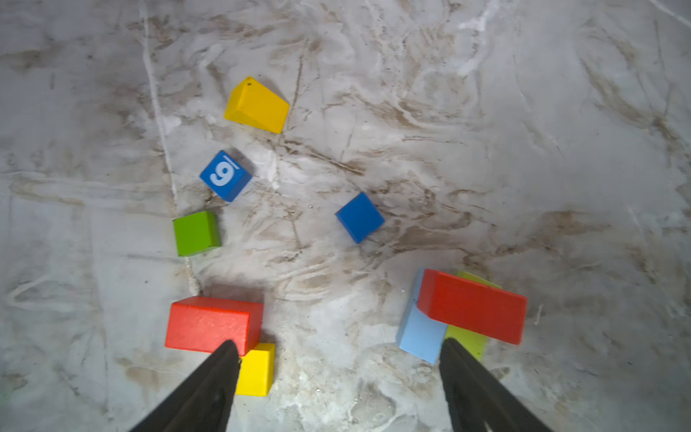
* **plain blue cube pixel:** x=360, y=217
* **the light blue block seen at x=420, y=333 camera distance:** 0.184 meters
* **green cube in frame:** 1
